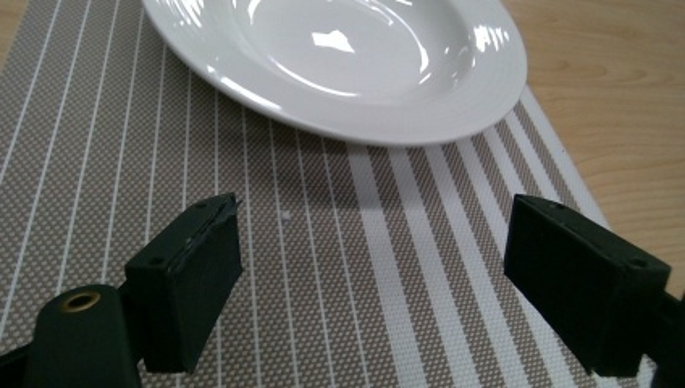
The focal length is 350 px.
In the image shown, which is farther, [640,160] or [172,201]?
[640,160]

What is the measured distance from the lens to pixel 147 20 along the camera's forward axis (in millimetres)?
190

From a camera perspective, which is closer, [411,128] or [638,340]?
[638,340]

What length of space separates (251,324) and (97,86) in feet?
0.428

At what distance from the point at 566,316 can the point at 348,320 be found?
82mm

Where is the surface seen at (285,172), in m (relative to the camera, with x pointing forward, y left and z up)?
(0.165, 0.027, 0.010)

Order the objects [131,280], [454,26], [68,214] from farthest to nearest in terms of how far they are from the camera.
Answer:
[454,26], [68,214], [131,280]

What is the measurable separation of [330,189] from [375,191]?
0.023 metres

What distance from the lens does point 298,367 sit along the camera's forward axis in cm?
12.5

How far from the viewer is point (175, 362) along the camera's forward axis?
0.066 m

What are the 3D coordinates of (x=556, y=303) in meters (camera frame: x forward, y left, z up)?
(0.076, -0.047, -0.024)

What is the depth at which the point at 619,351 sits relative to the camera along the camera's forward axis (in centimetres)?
6.5

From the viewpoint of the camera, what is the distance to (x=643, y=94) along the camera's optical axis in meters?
0.294

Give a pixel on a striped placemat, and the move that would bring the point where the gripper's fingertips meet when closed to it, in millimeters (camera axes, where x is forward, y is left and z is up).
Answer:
[323,267], offset (33, 17, -23)

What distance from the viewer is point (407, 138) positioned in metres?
0.143

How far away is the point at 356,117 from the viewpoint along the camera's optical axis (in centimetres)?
14.7

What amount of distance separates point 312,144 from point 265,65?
2.13 inches

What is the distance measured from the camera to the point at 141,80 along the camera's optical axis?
169 mm
